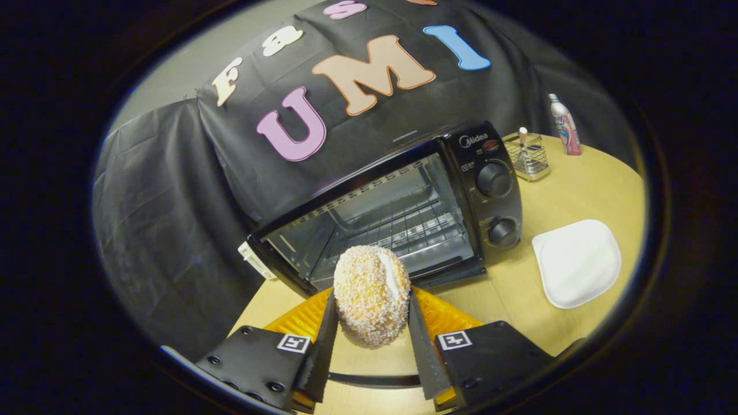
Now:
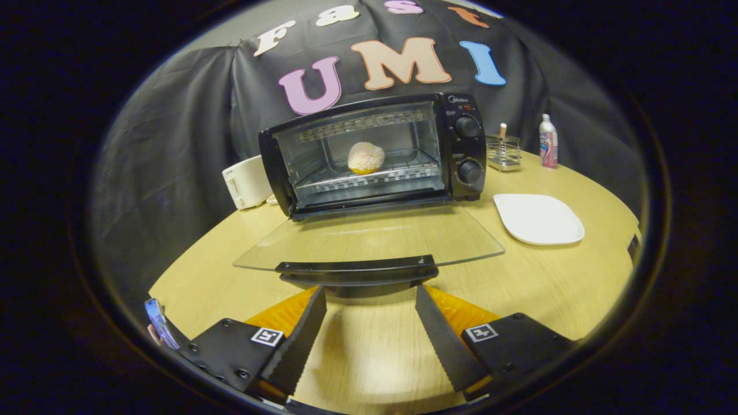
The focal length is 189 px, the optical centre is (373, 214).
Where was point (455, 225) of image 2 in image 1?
[492, 297]
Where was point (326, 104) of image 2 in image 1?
[315, 144]
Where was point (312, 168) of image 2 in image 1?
[322, 242]
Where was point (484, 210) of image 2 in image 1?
[522, 262]
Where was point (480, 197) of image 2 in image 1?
[517, 241]
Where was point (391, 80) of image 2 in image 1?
[372, 98]
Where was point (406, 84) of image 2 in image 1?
[390, 97]
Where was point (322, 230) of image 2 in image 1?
hidden
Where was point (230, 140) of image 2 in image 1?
[236, 204]
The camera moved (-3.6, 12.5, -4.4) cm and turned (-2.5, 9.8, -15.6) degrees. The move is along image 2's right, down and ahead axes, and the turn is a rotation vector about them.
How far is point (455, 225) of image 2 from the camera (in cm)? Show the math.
Match in image 1: (492, 297)
Lens distortion: too large to triangulate
Depth by eye ≈ 25.0 cm
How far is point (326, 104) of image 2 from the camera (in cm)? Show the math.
Match in image 1: (315, 144)
Lens distortion: too large to triangulate
Depth by eye ≈ 63.8 cm
